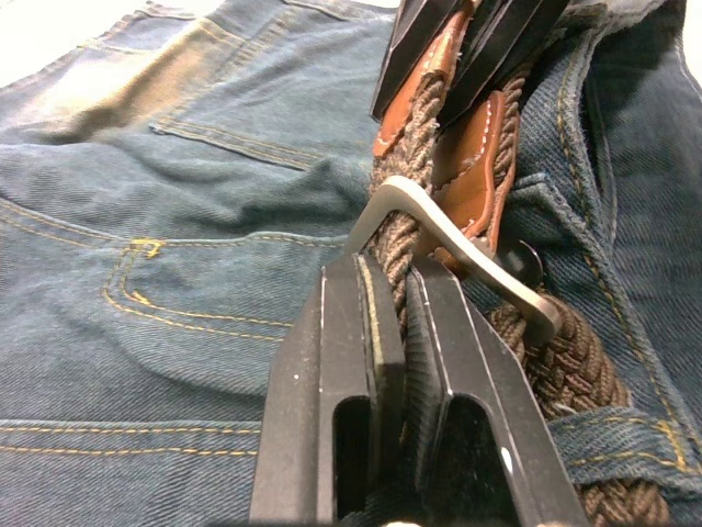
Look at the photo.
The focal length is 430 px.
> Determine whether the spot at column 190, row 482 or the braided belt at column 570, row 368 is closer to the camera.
braided belt at column 570, row 368
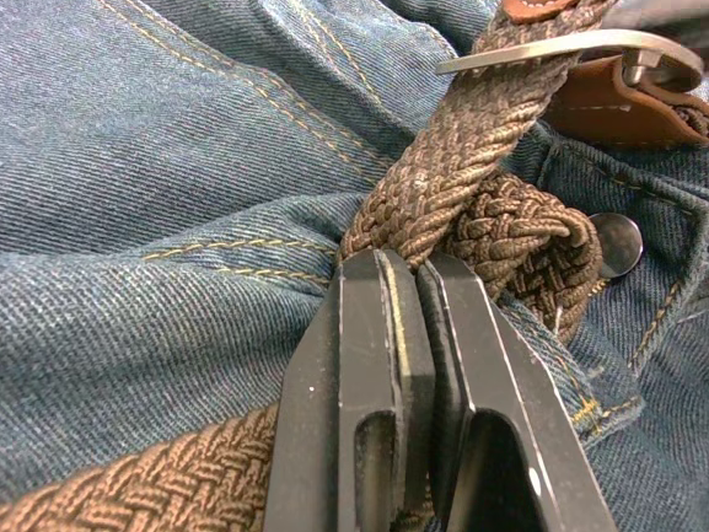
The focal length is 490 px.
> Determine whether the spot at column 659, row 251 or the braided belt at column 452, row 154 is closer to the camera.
braided belt at column 452, row 154
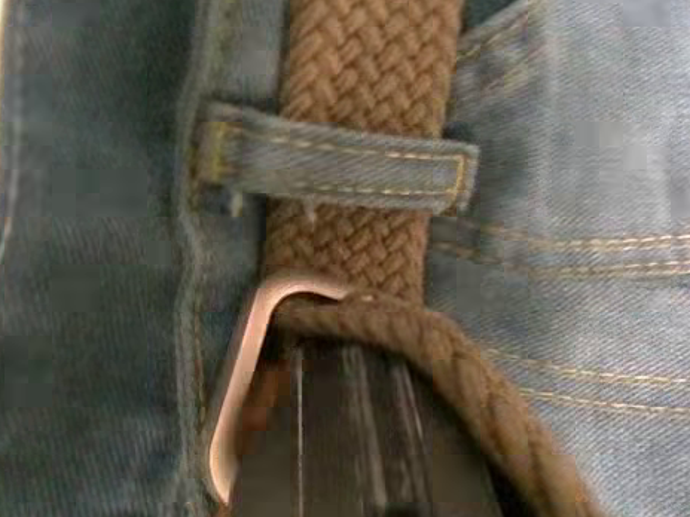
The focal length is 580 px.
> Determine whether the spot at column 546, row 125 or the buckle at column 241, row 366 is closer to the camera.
buckle at column 241, row 366
